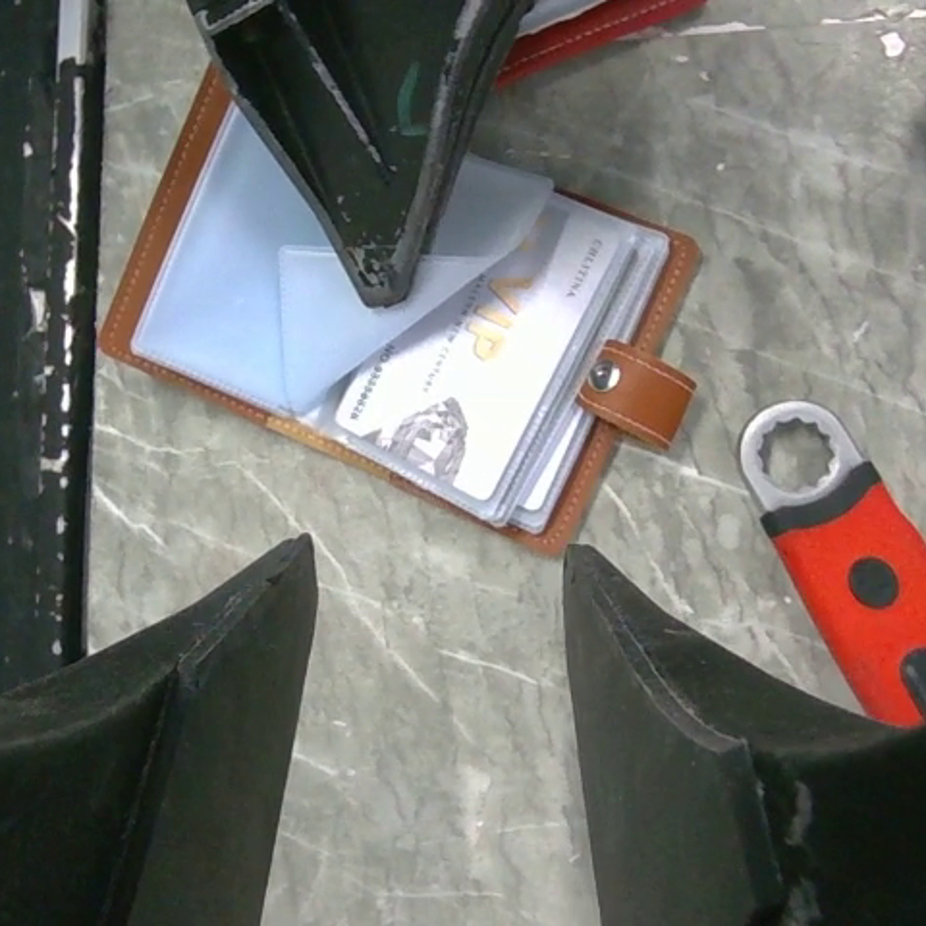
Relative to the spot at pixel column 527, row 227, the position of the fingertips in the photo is lower.
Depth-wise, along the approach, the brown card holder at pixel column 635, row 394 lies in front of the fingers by 0.083 m.
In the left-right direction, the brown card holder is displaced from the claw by 0.053 m right.
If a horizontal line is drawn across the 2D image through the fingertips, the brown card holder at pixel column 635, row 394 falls above it.
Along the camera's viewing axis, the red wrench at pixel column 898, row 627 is 0.222 m out.
